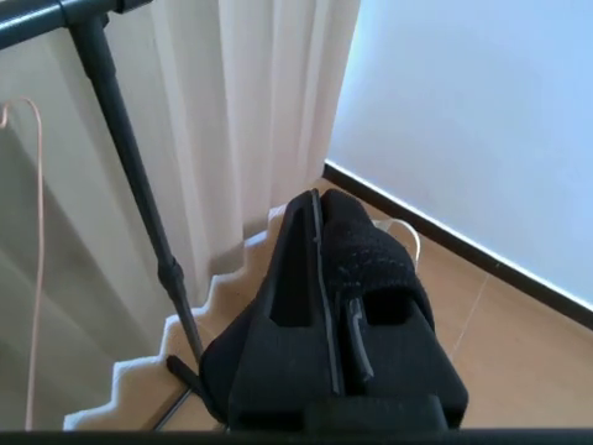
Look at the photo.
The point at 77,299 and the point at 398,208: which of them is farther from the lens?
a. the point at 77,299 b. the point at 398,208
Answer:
b.
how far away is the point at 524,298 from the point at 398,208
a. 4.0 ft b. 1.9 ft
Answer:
b.
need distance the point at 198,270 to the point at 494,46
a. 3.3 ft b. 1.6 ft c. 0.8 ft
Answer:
a.
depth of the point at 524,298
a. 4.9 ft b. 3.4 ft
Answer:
a.
